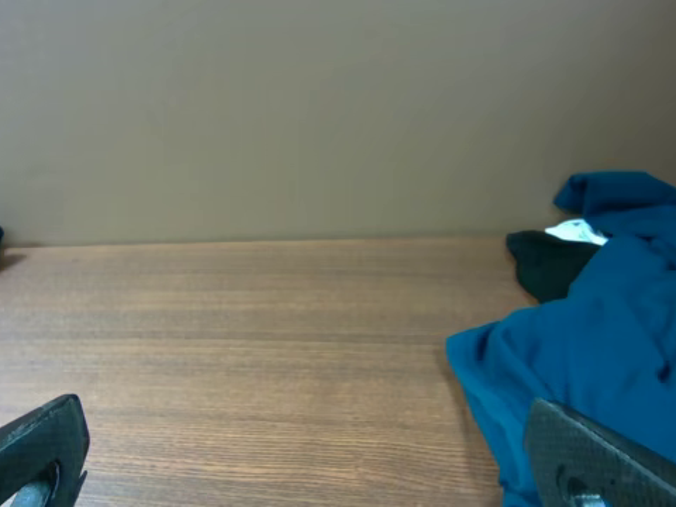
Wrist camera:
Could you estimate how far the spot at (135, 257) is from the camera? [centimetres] Its depth is about 61.0 centimetres.
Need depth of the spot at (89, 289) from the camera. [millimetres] I'd estimate 538 millimetres.
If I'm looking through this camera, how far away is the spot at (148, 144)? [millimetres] Roughly 583 millimetres.
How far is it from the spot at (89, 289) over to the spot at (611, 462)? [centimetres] They're about 58.0 centimetres apart.
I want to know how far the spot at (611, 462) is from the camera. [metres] The depth is 0.072 metres.
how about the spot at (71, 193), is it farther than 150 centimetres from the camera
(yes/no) No.
